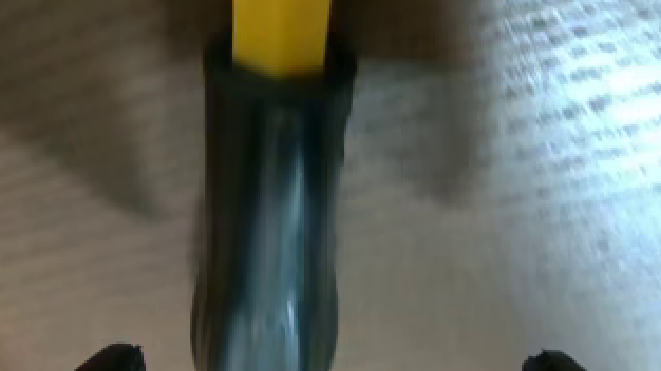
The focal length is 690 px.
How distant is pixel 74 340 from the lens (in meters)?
0.135

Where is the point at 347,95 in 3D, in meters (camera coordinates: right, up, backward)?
(0.002, 0.011, -0.080)

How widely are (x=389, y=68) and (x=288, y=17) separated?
2.4 cm

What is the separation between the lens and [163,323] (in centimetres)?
13.1

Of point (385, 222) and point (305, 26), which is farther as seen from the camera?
point (385, 222)

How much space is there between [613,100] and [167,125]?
0.207 feet

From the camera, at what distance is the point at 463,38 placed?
0.290ft

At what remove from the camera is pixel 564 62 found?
0.090m

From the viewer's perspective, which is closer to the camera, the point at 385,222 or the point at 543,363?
the point at 543,363

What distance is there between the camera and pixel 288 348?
9.8cm

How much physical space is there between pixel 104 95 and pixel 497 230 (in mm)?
64

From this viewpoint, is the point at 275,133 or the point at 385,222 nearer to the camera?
the point at 275,133

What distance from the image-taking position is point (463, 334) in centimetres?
13.0

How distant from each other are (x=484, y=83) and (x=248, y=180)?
0.036 m

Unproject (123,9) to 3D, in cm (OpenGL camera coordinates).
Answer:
(-2.6, 2.3, -8.7)

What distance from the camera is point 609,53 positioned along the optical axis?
0.089 metres

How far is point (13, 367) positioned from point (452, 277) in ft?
0.298

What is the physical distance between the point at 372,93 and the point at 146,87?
3.1 cm

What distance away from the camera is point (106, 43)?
3.56 inches

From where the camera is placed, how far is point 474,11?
3.37 inches

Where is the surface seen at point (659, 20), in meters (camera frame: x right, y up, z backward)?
(0.042, 0.021, -0.085)
